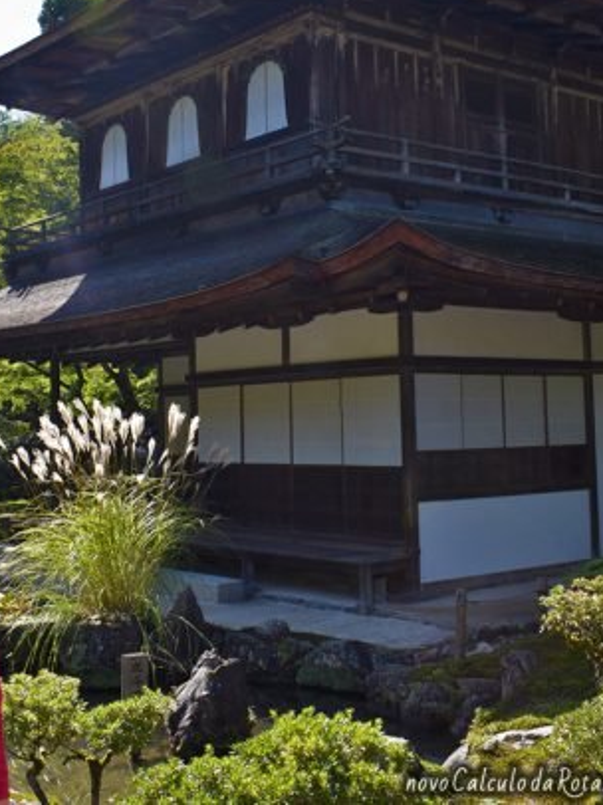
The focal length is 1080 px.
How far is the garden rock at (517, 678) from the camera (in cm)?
636.7
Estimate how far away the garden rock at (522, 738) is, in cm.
515.6
